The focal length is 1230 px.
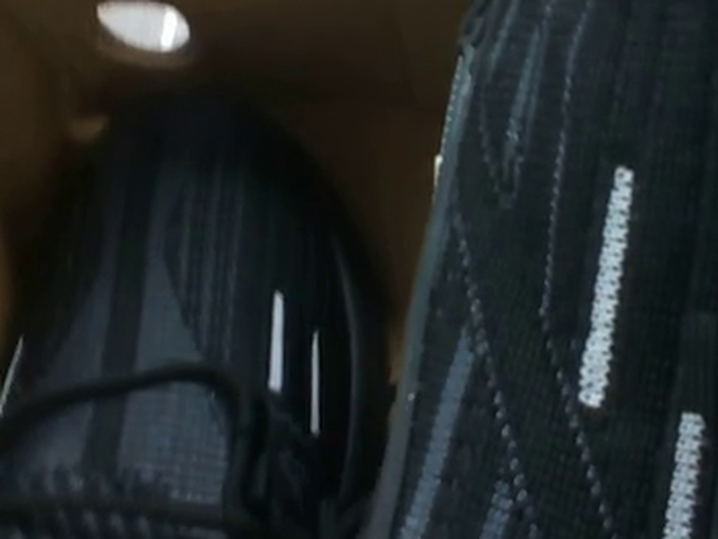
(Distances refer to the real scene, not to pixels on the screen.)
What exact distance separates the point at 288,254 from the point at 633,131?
0.176 meters

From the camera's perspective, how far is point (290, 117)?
364 millimetres

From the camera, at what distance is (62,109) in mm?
362

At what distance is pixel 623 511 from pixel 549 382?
14 millimetres

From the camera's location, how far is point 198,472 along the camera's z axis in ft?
0.833

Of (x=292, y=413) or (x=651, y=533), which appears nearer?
(x=651, y=533)

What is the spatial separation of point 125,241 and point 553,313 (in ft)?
0.620

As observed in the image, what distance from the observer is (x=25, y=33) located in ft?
1.105

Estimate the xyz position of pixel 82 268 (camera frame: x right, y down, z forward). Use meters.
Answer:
(-0.066, 0.000, 0.298)

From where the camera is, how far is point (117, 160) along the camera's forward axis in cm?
31.5

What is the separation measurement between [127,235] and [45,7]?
0.241 feet

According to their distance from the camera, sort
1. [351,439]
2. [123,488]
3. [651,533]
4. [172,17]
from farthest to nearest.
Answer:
1. [172,17]
2. [351,439]
3. [123,488]
4. [651,533]

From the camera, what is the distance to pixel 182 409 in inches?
10.41

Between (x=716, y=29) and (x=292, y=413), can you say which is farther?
(x=292, y=413)

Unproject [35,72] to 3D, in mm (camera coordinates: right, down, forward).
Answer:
(-89, -54, 345)

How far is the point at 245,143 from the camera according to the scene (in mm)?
311

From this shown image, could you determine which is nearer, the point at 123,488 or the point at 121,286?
the point at 123,488

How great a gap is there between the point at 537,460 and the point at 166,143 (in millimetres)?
210

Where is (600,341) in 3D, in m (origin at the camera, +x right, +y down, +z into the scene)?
(0.024, 0.007, 0.120)

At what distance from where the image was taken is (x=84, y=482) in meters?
0.252

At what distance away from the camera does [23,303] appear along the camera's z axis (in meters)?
0.324

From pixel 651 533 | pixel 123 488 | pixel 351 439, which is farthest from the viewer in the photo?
pixel 351 439

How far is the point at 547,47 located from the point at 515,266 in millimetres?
25
